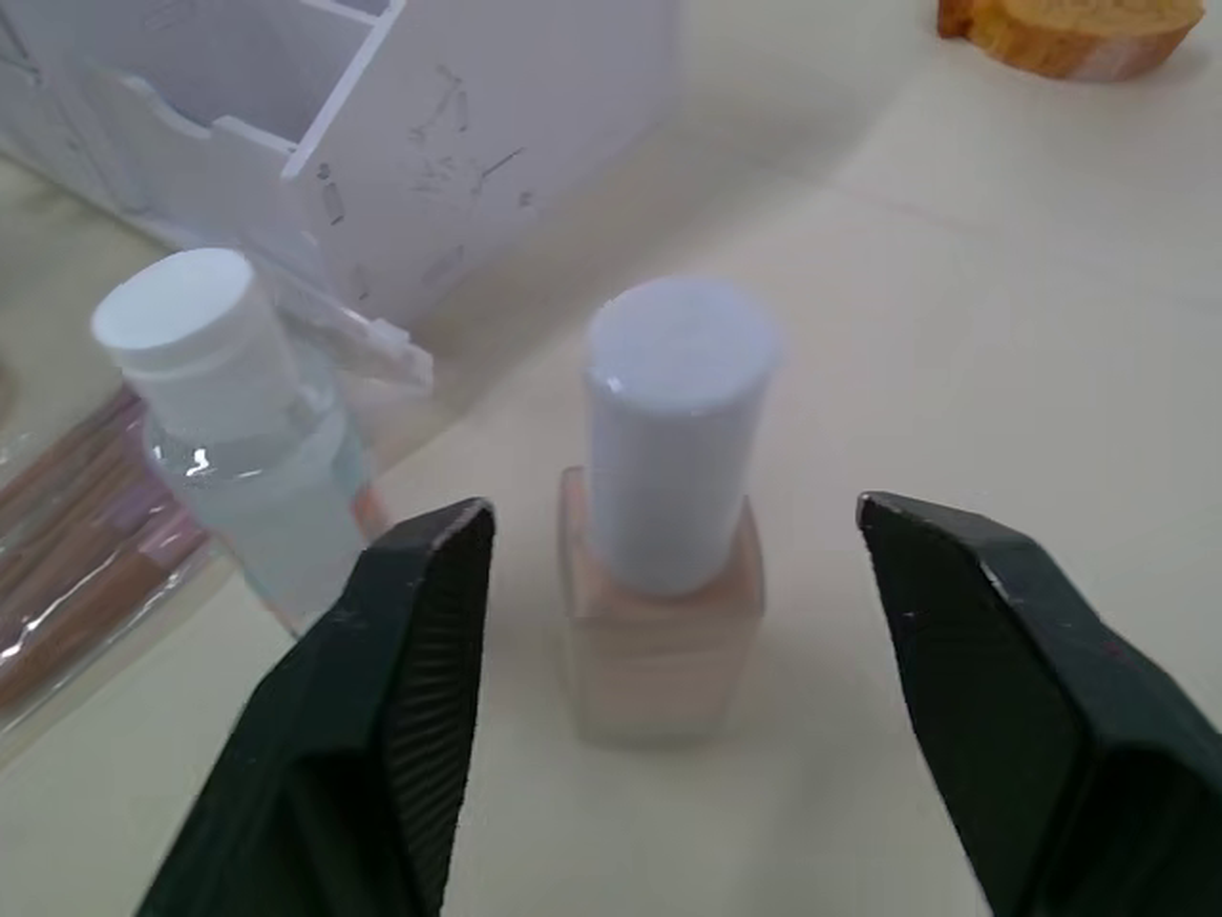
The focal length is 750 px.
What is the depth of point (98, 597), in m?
0.181
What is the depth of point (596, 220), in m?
0.274
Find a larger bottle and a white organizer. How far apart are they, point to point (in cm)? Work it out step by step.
Larger bottle: pixel (252, 440), depth ≈ 11.3 cm
White organizer: pixel (367, 144), depth ≈ 20.0 cm
Offset across the image ≈ 8.1 cm
Depth offset = 20.0 − 11.3 = 8.7 cm
Total distance = √(offset across the image² + depth offset²) = √(8.1² + 8.7²) = 11.9 cm
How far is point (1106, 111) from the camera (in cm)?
31.4
